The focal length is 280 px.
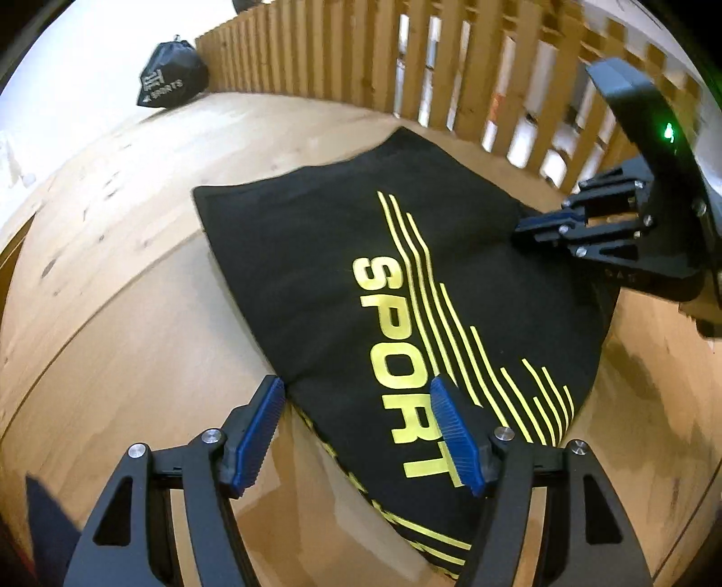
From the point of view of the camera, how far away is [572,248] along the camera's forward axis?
0.147 meters

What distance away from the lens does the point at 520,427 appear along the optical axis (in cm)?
10.4

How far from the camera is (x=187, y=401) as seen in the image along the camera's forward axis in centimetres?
11.1

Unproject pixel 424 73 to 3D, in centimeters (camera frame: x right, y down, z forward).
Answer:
(9.9, -33.6, 28.8)

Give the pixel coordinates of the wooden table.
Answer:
(113,271)

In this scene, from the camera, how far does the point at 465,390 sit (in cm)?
11.8

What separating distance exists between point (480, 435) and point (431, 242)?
0.124 metres

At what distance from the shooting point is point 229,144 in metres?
0.288

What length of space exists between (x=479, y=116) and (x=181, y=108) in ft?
2.658

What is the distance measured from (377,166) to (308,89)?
0.412 meters

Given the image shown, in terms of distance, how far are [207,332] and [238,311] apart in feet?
0.067

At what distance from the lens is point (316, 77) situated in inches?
16.18

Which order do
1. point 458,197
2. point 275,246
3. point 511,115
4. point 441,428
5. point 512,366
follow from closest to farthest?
point 441,428, point 512,366, point 275,246, point 458,197, point 511,115

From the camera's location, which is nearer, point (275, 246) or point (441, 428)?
point (441, 428)

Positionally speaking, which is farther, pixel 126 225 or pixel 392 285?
pixel 126 225

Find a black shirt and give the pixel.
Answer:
(361, 271)

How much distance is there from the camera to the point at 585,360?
12.4 cm

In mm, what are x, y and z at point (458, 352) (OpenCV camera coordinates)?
(50, 23, 129)

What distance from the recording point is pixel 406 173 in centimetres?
21.8
